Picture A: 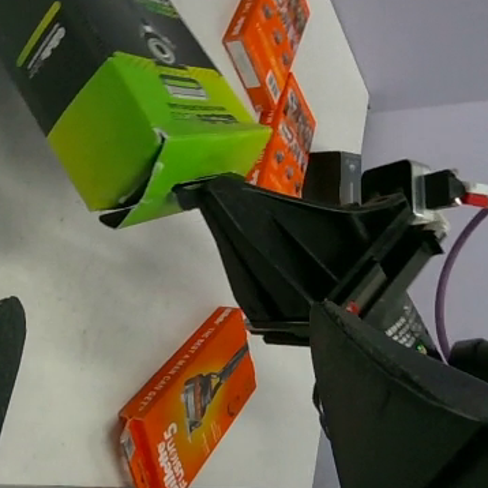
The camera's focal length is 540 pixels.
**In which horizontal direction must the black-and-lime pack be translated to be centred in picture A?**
right

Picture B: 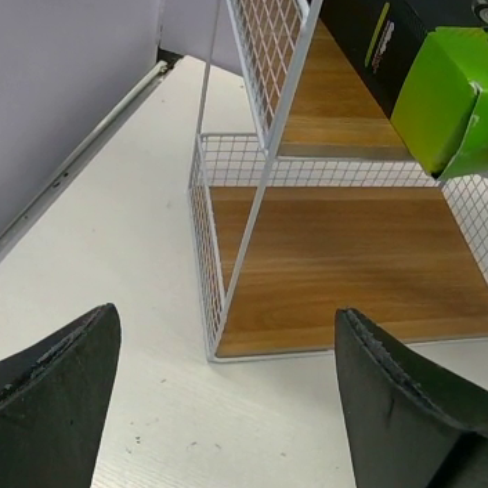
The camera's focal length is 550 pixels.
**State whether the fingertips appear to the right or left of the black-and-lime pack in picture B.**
left

